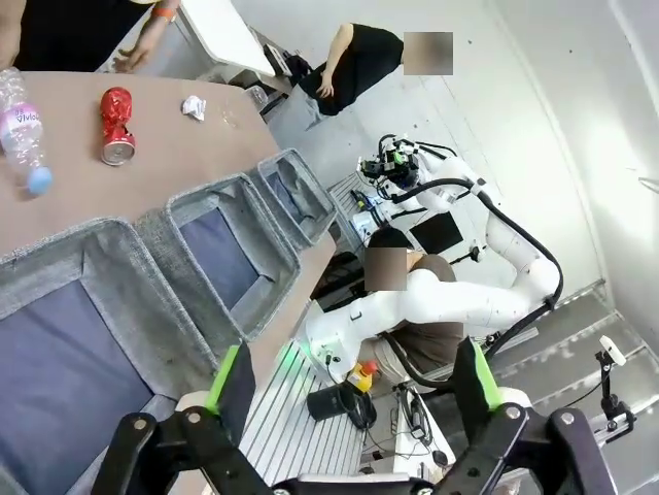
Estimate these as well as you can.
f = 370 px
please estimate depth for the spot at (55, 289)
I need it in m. 0.317 meters.
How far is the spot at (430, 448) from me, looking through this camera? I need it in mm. It's 1217 millimeters away.
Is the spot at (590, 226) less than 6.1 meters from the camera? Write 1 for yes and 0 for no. 1
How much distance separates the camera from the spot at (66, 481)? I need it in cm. I'd say 23.0 centimeters.
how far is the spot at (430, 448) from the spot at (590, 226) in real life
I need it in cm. Estimated: 326.1 centimeters.
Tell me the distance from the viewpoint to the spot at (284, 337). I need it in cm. It's 69.4 centimeters away.
